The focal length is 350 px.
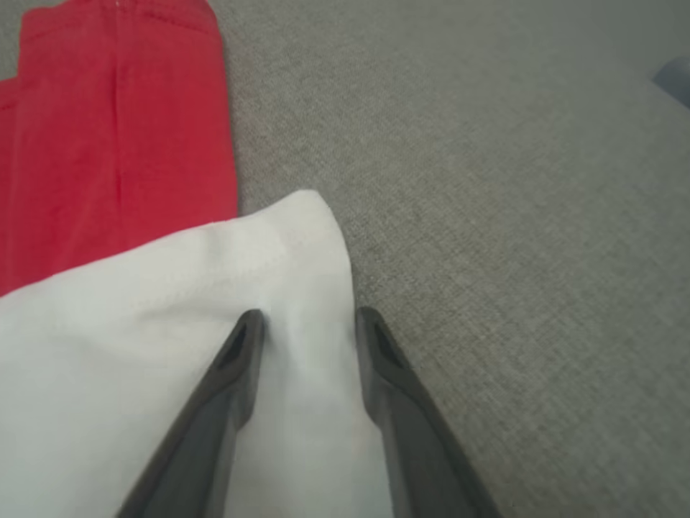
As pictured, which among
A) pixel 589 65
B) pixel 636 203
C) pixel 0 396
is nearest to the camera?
pixel 0 396

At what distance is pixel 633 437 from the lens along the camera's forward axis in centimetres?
8.6

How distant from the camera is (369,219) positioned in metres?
0.112

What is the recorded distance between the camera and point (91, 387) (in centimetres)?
8.3

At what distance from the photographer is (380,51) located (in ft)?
0.500

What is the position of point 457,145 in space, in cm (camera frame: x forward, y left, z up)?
(12.8, -3.7, 3.8)

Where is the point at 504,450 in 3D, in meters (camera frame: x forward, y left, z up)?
(0.083, -0.037, -0.045)

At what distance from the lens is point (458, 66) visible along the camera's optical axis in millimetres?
150

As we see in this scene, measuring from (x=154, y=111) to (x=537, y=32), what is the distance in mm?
163

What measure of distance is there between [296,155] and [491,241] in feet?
0.225

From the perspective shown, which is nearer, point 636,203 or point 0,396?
point 0,396

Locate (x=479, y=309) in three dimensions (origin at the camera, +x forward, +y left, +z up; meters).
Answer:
(0.099, -0.036, -0.014)

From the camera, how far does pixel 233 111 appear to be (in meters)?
0.133

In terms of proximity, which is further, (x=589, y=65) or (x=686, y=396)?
(x=589, y=65)

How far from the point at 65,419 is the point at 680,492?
0.486ft

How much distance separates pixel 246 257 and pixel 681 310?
12.2 centimetres

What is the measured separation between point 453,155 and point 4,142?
16.7cm

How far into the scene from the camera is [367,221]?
111 millimetres

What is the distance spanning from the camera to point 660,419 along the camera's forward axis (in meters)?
0.088

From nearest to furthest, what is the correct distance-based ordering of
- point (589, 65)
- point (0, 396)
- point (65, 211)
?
1. point (0, 396)
2. point (65, 211)
3. point (589, 65)

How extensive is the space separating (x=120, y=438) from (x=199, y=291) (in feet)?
0.139

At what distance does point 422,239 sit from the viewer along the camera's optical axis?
0.109 meters

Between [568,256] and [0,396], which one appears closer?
[0,396]
